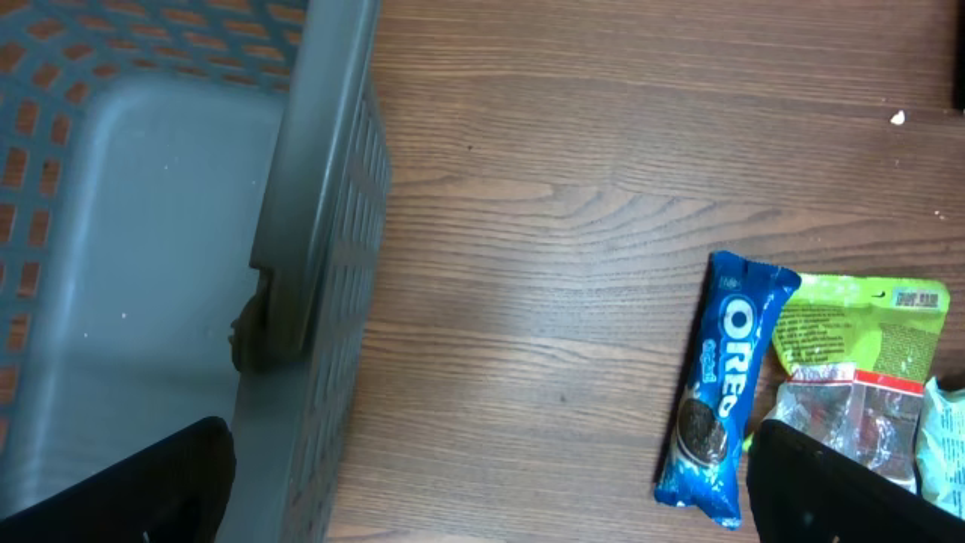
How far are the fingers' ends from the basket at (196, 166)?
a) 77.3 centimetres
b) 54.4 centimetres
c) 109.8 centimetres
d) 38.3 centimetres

d) 38.3 centimetres

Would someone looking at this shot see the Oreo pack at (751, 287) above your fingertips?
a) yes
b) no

a) yes

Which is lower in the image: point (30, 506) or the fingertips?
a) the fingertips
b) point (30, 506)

b) point (30, 506)

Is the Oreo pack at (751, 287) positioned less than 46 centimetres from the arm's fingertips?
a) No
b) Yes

b) Yes

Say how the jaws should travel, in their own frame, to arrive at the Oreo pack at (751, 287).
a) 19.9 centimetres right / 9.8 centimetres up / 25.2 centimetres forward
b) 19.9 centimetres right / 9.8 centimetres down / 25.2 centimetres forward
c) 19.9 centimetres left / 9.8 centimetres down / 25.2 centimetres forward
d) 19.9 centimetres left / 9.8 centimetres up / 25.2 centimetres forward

b) 19.9 centimetres right / 9.8 centimetres down / 25.2 centimetres forward

